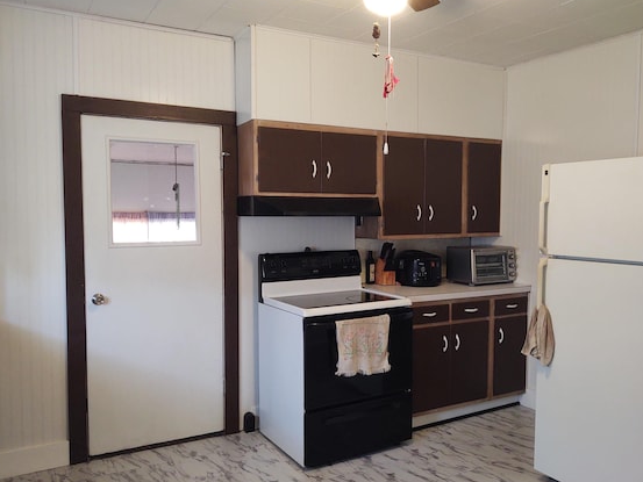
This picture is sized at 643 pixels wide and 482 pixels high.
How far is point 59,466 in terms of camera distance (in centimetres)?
320

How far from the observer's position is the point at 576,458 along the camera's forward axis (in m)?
2.79

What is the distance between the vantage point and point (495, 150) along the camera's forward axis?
432 centimetres

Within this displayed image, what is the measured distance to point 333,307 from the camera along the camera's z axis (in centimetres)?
322

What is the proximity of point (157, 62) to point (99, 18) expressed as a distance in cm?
38

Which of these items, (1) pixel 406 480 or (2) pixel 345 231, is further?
(2) pixel 345 231

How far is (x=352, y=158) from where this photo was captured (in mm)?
3665

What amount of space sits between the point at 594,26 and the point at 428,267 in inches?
72.0

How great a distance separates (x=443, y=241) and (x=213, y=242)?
1927mm

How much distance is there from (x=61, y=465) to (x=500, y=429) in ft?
9.04

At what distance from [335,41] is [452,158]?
1.21m

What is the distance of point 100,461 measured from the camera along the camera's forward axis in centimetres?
328

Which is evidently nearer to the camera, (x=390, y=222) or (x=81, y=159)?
(x=81, y=159)

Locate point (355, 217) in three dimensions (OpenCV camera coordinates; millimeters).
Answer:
(241, -165, 3979)

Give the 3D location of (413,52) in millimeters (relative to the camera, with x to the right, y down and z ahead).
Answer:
(638, -1305, 3886)

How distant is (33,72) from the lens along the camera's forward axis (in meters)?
3.08

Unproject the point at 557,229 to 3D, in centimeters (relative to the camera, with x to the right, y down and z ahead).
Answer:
(122, -6, 287)

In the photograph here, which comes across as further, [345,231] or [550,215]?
[345,231]

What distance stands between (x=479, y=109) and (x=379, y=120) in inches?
37.0

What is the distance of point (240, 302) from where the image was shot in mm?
3672

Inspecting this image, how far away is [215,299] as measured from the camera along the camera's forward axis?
362 cm
